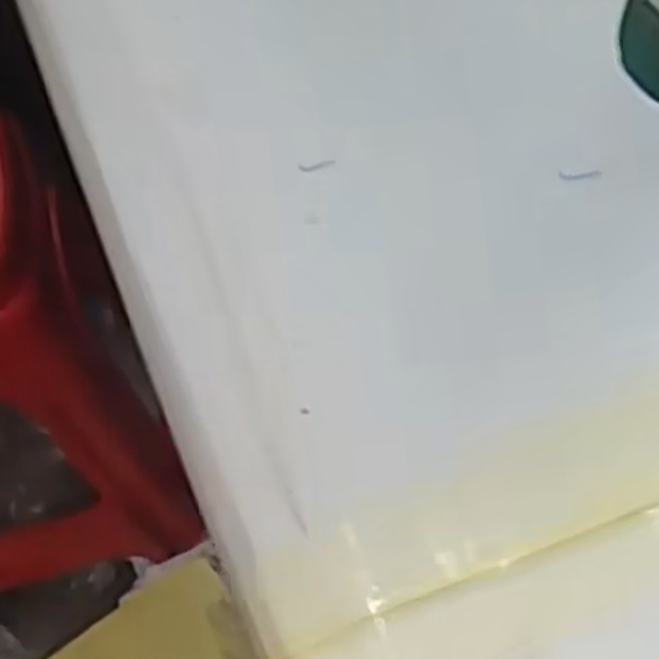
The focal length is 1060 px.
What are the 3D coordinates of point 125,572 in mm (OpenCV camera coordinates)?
(-236, 284, 1221)

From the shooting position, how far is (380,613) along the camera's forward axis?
1.121 feet

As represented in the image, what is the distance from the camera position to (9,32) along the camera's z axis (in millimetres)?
1086

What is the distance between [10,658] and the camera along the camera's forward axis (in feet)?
3.835

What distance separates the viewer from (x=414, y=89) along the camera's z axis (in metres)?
0.572

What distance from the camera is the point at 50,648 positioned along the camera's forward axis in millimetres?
1172

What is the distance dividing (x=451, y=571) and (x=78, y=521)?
2.900ft

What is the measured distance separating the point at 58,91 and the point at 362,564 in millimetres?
324

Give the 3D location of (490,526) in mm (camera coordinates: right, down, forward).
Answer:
(55, 68, 354)

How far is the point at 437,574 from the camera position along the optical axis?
1.140 ft

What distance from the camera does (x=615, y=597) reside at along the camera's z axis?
33.1 centimetres

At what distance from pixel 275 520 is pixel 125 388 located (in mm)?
751

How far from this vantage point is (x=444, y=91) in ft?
1.854

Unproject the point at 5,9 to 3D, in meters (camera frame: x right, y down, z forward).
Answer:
(-0.299, -0.290, 1.071)

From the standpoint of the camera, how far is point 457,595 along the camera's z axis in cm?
34.1

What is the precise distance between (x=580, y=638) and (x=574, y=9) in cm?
33.0
